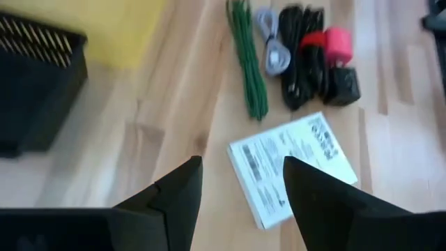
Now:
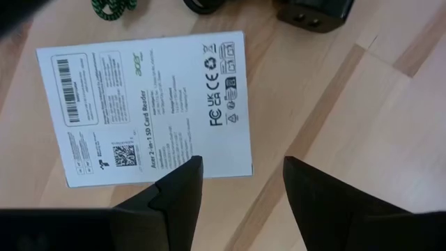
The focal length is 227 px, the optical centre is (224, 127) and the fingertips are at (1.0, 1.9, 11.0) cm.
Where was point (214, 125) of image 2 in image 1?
[329, 159]
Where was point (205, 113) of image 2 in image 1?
[322, 154]
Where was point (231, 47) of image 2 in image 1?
[319, 118]
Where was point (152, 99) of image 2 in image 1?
[295, 154]
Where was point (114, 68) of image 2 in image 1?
[272, 143]
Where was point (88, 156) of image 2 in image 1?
[271, 200]
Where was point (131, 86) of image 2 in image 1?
[282, 150]
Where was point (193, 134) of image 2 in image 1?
[322, 167]
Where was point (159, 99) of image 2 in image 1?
[298, 153]
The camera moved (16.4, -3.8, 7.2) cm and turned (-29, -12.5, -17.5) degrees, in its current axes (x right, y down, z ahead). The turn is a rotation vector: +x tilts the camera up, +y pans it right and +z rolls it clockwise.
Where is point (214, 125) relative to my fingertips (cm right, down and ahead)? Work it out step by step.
Same point in image 1: (329, 159)
Lens distortion: small
Without the rotation = (329, 159) rotated by (29, 12.5, 17.5) degrees = (402, 83)
Parallax in x = 402 - 214 = 188 px
Pixels from centre = 402 - 224 = 178 px
Depth = (focal length · move right - pixels from centre · move ahead) / parallax = (227 · 16.4 - 178 · 7.2) / 188 = (3722.8 - 1281.6) / 188 = 2441.2 / 188 = 13.0 cm
Right of the camera = (x - centre x) · depth / focal length = (214 - 224) · 13.0 / 227 = -0.6 cm
Down from the camera = (y - centre y) · depth / focal length = (125 - 127) · 13.0 / 227 = -0.1 cm
Offset = (right, down, depth) - fingertips = (-0.6, -0.1, 13.0) - (1.0, 1.9, 11.0) = (-1.6, -2.0, 2.0) cm
Between the fingers? no
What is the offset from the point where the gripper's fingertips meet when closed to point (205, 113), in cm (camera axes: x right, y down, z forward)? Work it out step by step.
Same point in image 1: (322, 154)
Lens distortion: small
Without the rotation = (322, 154) rotated by (29, 12.5, 17.5) degrees = (397, 75)
Parallax in x = 397 - 205 = 192 px
Pixels from centre = 397 - 224 = 173 px
Depth = (focal length · move right - pixels from centre · move ahead) / parallax = (227 · 16.4 - 173 · 7.2) / 192 = (3722.8 - 1245.6) / 192 = 2477.2 / 192 = 12.9 cm
Right of the camera = (x - centre x) · depth / focal length = (205 - 224) · 12.9 / 227 = -1.1 cm
Down from the camera = (y - centre y) · depth / focal length = (113 - 127) · 12.9 / 227 = -0.8 cm
Offset = (right, down, depth) - fingertips = (-1.1, -0.8, 12.9) - (1.0, 1.9, 11.0) = (-2.1, -2.7, 1.9) cm
Between the fingers? no
